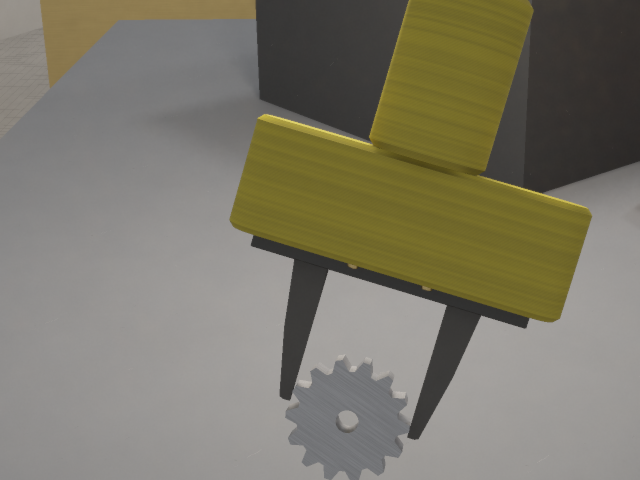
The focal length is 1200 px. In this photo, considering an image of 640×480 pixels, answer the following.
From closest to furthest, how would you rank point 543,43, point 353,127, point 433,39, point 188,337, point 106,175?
point 433,39
point 188,337
point 543,43
point 106,175
point 353,127

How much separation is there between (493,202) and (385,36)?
0.622 metres

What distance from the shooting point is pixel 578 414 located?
702 mm

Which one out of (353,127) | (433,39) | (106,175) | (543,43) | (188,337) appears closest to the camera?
(433,39)

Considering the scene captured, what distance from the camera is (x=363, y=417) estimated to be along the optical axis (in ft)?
1.784

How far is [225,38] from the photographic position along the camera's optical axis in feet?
5.217

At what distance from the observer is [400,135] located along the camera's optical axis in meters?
0.515

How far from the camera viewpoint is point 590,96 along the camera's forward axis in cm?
103.4

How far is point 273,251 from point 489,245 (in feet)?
0.316

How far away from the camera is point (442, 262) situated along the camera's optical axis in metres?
0.522

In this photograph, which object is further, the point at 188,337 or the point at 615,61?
the point at 615,61

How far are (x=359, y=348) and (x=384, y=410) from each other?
0.241m

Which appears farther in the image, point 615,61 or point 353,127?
point 353,127

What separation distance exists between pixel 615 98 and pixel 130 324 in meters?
0.490

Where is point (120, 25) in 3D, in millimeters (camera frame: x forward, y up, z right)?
(1676, 300, -279)

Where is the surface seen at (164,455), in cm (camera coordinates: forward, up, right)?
(67.2, -12.1, -8.7)

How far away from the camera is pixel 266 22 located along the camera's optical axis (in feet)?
4.164

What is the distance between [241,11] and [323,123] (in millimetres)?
1402

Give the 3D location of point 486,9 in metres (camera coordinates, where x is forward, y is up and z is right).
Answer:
(0.504, 0.097, 0.070)

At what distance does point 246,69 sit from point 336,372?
941 mm

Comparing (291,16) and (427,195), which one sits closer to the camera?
(427,195)

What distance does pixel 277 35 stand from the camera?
1259 millimetres

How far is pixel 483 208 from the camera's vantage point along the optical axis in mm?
518
